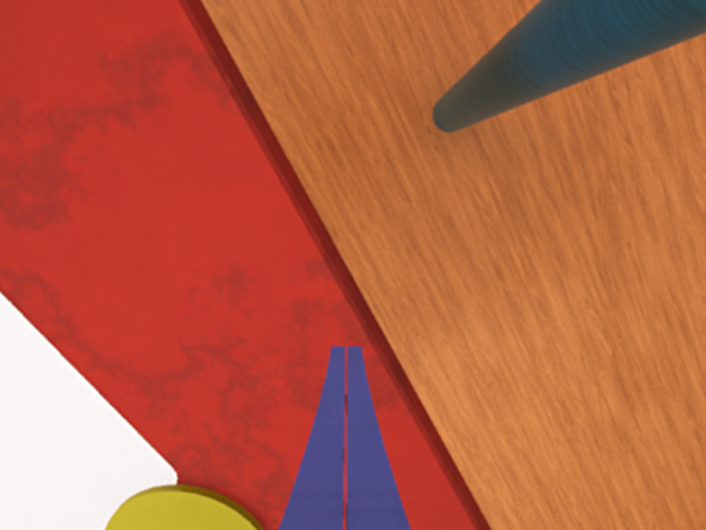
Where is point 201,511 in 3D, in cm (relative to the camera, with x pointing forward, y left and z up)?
(18.1, 7.6, -12.2)

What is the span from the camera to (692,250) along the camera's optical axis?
3.158 feet

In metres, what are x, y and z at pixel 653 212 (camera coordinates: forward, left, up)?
(0.942, -0.775, 0.135)

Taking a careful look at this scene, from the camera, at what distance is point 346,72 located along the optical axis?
890mm

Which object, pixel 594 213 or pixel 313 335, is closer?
pixel 313 335

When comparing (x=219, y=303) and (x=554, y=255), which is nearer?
(x=219, y=303)

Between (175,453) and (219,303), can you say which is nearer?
(219,303)

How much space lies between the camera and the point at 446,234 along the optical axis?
984 mm

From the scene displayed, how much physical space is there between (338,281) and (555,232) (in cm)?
98.5

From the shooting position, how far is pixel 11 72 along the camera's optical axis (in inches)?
5.31

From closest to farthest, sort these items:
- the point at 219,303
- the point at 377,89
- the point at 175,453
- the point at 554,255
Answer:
1. the point at 219,303
2. the point at 175,453
3. the point at 377,89
4. the point at 554,255

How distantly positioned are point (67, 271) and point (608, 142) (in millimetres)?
1105

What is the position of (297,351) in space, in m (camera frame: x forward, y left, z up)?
(0.160, 0.024, -0.038)

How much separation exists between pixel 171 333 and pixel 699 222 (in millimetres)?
1259

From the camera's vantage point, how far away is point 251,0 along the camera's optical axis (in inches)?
33.85

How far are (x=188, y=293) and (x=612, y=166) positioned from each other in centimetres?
108.2

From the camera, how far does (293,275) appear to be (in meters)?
0.151

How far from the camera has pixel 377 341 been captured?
0.530ft

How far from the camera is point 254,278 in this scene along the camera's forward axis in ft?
0.498

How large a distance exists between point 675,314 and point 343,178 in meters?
0.991

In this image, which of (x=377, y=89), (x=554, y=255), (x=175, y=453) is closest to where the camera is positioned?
(x=175, y=453)

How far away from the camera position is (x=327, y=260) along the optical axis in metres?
0.149

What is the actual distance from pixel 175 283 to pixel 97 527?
0.491 feet
